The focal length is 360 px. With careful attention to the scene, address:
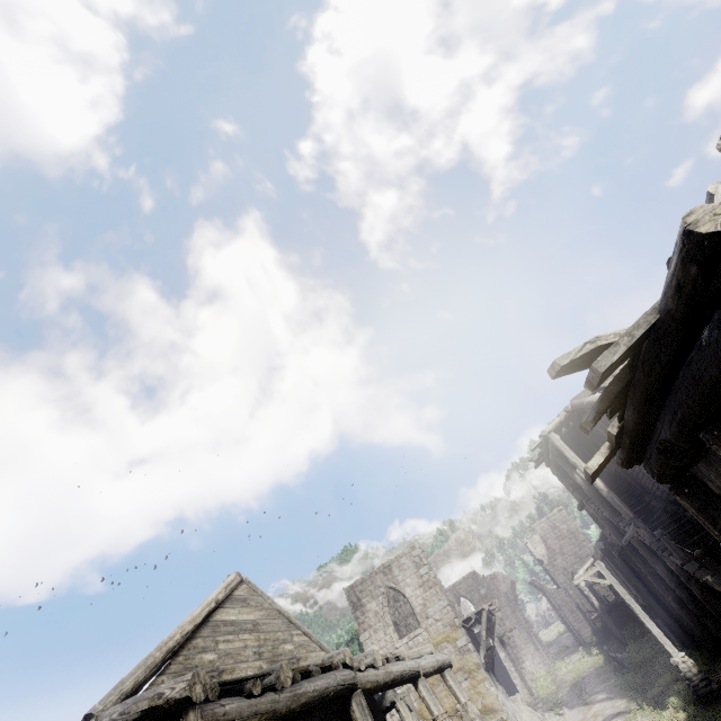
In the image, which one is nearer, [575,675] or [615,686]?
[615,686]

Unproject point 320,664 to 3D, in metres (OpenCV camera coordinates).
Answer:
(-0.96, 7.30, 8.66)

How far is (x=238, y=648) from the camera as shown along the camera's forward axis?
10008mm

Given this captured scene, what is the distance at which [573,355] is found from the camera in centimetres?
394

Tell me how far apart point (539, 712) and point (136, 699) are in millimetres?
27638

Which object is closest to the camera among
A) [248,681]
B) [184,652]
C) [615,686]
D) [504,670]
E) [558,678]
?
[248,681]

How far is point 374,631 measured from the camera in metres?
23.0

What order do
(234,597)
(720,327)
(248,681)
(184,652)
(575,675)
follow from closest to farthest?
(720,327) < (248,681) < (184,652) < (234,597) < (575,675)

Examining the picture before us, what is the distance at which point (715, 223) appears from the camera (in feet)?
8.48

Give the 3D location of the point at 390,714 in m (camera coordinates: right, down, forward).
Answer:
(1.68, 19.95, 20.30)

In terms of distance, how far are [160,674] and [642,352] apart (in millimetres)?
11282

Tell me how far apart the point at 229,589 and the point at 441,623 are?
661 inches

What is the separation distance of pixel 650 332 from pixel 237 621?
488 inches

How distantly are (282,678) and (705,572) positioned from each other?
14.8 meters

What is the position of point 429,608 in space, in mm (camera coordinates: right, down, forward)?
(4351, 15601, 22641)

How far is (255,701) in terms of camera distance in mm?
6625

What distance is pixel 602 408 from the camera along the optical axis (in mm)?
4180

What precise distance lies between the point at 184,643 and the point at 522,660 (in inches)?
1676

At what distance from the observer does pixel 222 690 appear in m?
6.98

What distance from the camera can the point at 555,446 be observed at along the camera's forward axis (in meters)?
19.7

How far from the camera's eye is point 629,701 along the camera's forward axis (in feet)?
55.8

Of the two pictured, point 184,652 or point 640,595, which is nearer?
point 184,652

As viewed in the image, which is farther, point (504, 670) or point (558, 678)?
point (504, 670)
